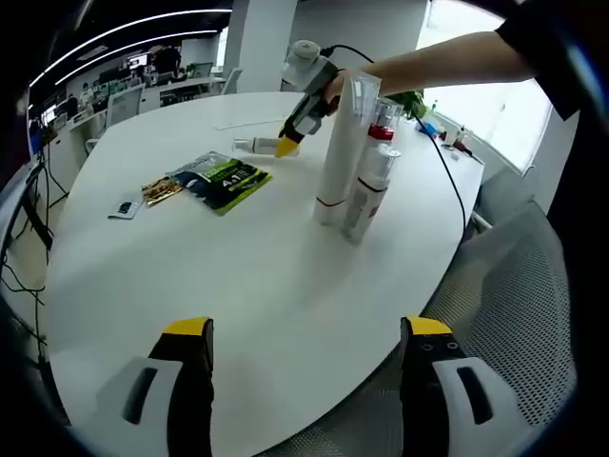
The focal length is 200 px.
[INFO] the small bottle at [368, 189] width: 35 mm
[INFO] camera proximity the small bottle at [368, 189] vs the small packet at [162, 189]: the small bottle
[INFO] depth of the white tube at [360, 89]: 148 mm
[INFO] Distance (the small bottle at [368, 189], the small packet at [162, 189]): 305 mm
